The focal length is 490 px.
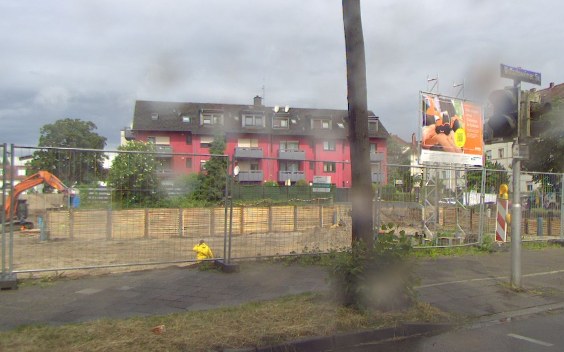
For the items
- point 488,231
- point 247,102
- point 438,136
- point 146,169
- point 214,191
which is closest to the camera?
point 488,231

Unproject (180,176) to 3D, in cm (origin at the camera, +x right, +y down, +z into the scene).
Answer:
(-1040, 4, 5061)

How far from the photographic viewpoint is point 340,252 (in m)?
6.58

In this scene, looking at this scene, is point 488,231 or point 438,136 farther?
point 438,136

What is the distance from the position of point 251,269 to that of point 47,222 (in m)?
35.5

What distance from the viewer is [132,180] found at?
144 ft

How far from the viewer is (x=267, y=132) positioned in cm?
6434

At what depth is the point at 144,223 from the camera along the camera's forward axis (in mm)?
42397

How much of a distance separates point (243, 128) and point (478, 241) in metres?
52.9

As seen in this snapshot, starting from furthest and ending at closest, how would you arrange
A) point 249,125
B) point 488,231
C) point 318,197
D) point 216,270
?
point 249,125 → point 318,197 → point 488,231 → point 216,270

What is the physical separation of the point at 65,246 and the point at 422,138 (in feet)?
85.4

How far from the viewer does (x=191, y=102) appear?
2632 inches

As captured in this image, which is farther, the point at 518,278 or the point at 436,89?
the point at 436,89

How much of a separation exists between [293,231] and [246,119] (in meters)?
28.5

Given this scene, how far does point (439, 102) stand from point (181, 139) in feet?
164

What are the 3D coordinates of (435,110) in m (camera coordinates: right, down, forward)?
(4.67, -1.89, 15.00)

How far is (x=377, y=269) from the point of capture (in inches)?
233

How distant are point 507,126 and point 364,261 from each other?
11.3 ft

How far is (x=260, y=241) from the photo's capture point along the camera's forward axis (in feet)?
121

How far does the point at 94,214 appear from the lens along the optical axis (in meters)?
40.4

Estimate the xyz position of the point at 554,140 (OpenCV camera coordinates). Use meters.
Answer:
(23.67, -2.96, 42.92)

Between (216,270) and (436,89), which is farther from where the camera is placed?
(436,89)

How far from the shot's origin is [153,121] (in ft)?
199
